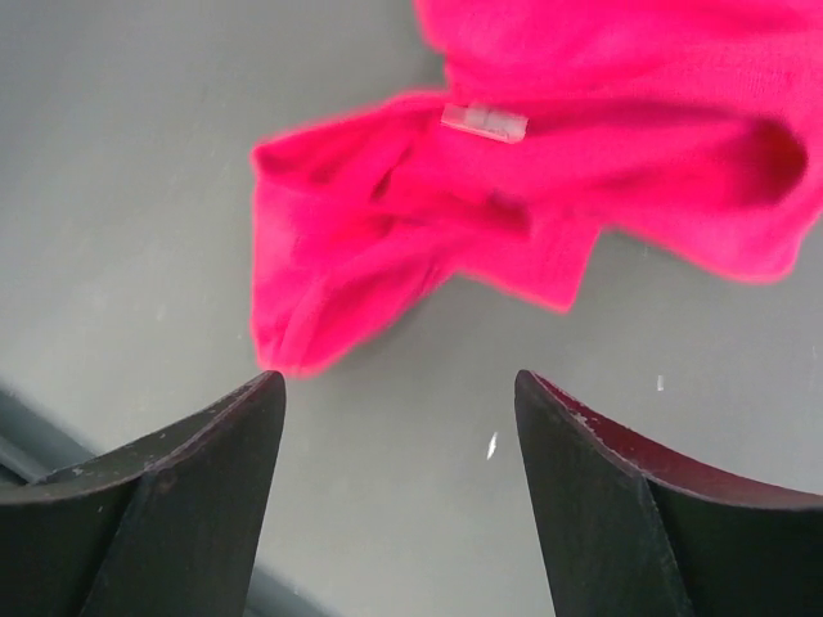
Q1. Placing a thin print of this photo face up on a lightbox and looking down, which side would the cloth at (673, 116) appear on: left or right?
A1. right

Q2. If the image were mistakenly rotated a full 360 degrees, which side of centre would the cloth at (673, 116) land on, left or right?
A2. right

